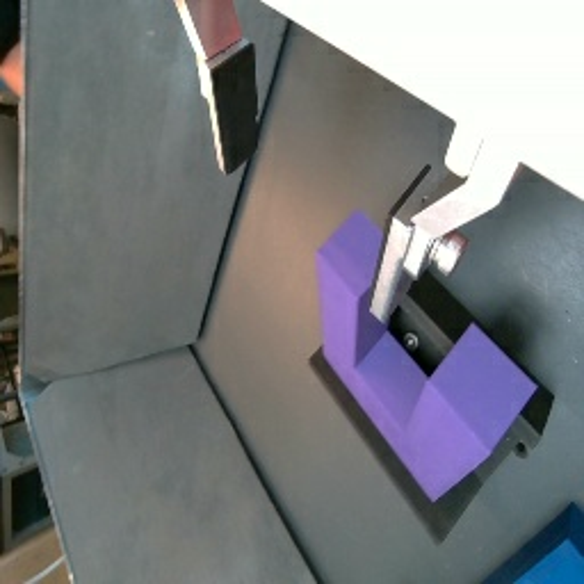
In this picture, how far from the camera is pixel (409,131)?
0.235 metres.
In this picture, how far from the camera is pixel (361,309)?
0.174 metres.
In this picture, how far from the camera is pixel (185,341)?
0.420 metres.
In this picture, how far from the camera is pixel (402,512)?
0.266 metres.
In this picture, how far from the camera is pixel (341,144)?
0.272 metres.
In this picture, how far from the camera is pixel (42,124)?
0.329 metres.
